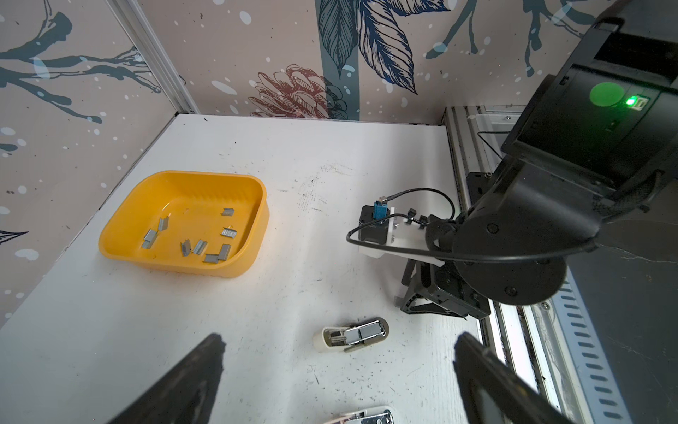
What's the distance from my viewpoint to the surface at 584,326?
approximately 31.3 centimetres
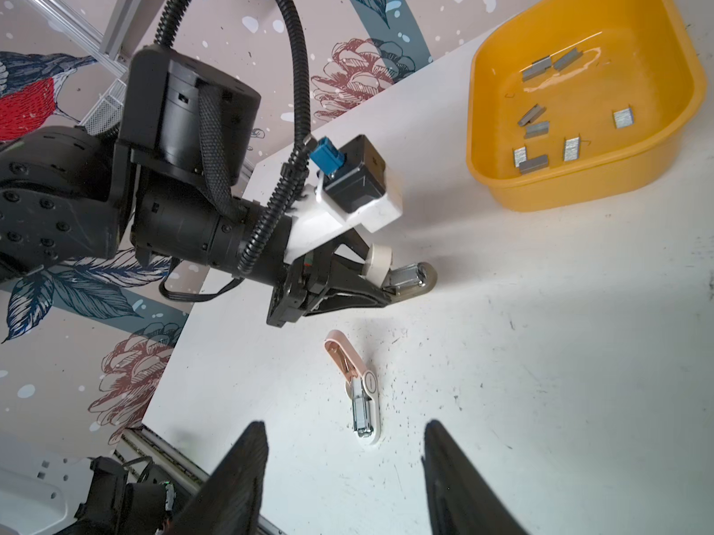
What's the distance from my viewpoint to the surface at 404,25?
approximately 55.0 centimetres
